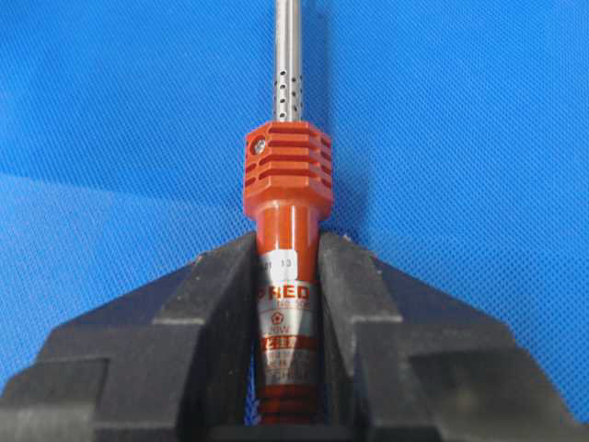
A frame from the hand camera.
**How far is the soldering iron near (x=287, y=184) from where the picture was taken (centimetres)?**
14.4

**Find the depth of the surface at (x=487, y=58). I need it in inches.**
6.5

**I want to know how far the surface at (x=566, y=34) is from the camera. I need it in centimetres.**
16.5

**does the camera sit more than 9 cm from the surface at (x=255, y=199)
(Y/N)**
Y.

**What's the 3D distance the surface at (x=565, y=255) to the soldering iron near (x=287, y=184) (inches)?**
2.7

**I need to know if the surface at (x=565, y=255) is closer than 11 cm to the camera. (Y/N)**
N.

